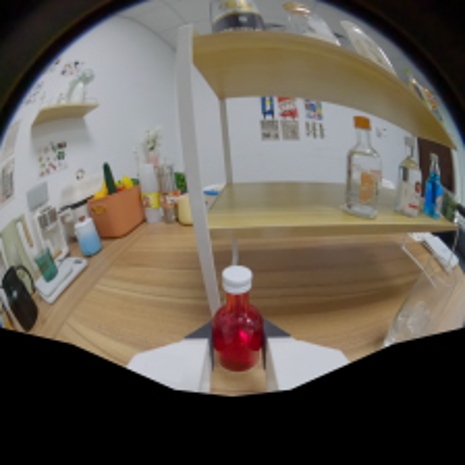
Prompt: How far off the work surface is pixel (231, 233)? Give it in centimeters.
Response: It's 15.4 cm up.

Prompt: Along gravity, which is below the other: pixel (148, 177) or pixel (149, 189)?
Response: It's pixel (149, 189).

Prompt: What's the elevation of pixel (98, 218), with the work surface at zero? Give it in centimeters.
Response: Its height is 8.2 cm.

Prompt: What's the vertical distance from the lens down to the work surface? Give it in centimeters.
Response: The camera is at 21.4 cm.

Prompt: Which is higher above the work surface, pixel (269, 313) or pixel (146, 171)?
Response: Pixel (146, 171) is higher.

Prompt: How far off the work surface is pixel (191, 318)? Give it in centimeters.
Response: Its height is 0.0 cm.

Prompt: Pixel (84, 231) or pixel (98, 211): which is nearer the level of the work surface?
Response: Pixel (84, 231) is lower.

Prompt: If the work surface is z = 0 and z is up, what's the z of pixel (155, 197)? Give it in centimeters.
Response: Its height is 9.8 cm.

